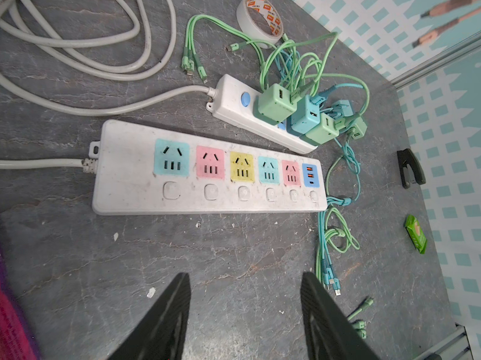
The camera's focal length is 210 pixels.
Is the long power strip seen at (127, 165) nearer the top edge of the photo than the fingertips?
yes
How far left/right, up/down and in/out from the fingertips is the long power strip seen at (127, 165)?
4.0 inches to the left; 0.2 inches up; 4.1 inches forward
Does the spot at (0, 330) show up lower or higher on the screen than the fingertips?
lower
